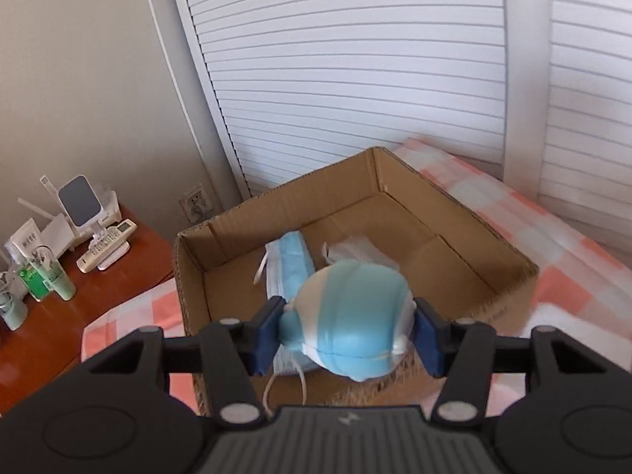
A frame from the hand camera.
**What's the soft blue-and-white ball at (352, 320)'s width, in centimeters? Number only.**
4.5

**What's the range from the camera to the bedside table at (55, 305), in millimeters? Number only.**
493

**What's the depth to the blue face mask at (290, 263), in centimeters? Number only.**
35.4

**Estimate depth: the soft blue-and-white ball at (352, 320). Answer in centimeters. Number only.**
12.1

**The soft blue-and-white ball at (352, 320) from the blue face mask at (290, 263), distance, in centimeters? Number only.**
24.0

